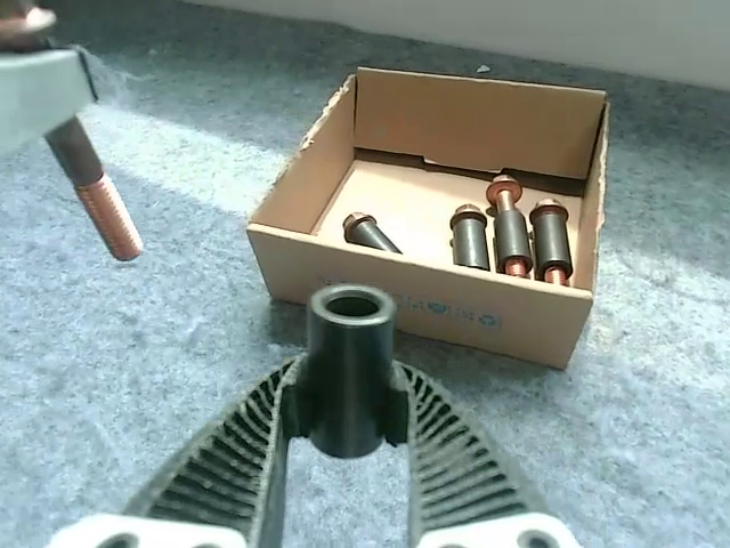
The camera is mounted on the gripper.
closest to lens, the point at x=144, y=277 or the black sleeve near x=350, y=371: The black sleeve near x=350, y=371
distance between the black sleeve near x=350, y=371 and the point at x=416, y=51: 0.408 metres
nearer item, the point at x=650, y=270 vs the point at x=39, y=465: The point at x=39, y=465
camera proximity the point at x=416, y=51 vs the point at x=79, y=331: The point at x=79, y=331
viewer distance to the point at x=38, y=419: 0.234 metres
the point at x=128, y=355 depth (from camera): 0.254 metres
